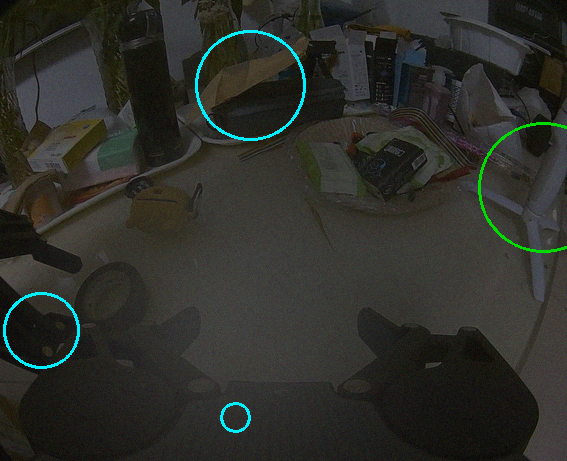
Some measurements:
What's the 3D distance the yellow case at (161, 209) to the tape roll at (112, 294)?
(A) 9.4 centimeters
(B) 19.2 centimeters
(A) 9.4 centimeters
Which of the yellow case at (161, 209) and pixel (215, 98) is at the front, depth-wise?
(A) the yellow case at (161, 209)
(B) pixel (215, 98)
(A) the yellow case at (161, 209)
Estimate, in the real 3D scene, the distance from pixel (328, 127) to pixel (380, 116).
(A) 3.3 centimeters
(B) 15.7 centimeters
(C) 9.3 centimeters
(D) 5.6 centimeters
(B) 15.7 centimeters
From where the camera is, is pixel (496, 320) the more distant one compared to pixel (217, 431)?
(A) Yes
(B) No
(A) Yes
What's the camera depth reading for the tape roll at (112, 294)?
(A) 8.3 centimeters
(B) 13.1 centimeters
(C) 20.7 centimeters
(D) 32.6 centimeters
(C) 20.7 centimeters
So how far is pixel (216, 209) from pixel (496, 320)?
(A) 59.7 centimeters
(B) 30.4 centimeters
(B) 30.4 centimeters
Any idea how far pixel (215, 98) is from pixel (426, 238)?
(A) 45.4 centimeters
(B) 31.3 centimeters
(B) 31.3 centimeters
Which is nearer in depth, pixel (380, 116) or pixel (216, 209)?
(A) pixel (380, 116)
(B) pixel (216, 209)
(B) pixel (216, 209)
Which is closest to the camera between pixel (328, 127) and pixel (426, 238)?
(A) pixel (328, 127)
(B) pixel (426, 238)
(B) pixel (426, 238)
